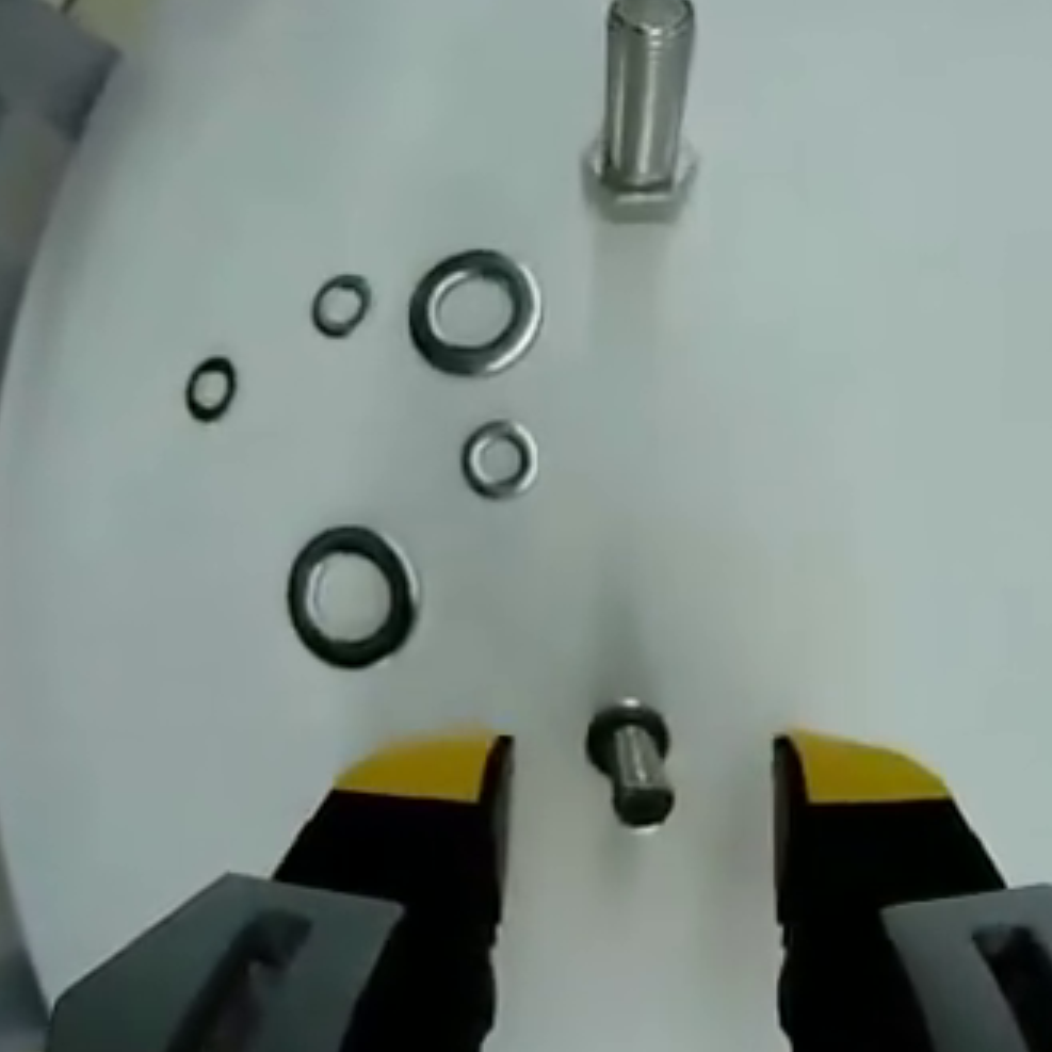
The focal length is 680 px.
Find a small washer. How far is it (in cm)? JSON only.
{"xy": [494, 356], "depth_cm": 17.4}
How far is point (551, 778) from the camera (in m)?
0.149
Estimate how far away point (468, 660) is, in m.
0.156
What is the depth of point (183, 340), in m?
0.177
